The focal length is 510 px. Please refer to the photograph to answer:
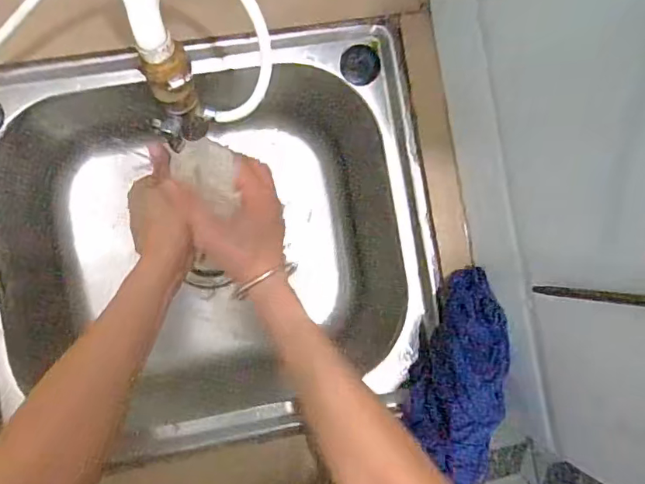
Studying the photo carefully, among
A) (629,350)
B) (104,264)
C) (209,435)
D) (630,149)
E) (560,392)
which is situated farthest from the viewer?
(104,264)

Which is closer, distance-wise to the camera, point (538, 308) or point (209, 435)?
point (538, 308)

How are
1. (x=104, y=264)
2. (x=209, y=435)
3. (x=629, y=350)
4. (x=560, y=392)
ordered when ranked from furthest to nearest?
(x=104, y=264) → (x=209, y=435) → (x=560, y=392) → (x=629, y=350)

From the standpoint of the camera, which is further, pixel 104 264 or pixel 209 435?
pixel 104 264

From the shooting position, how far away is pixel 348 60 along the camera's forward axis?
0.508m

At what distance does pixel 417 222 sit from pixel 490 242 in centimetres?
7.2

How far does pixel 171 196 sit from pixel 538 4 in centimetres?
30.9

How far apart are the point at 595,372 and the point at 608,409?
0.025 meters

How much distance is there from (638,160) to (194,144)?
0.327 metres

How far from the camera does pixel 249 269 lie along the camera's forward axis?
16.74 inches

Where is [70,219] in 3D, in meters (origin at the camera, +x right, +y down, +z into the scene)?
(-0.307, -0.027, 0.591)

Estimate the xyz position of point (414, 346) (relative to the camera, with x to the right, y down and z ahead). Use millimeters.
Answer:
(89, 102, 505)

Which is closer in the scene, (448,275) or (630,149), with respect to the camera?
(630,149)

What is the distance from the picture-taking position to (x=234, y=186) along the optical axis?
43.9 centimetres

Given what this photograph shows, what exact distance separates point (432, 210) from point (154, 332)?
285mm

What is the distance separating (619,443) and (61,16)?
1.849ft

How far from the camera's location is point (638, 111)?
29.1 cm

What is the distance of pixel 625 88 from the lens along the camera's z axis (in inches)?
11.68

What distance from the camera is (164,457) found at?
0.461m

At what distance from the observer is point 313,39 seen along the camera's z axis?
49.4cm

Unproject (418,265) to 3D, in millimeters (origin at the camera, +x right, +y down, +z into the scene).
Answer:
(95, 23, 515)

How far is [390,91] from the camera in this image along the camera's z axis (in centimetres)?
50.8

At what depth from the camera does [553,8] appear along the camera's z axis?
1.125ft
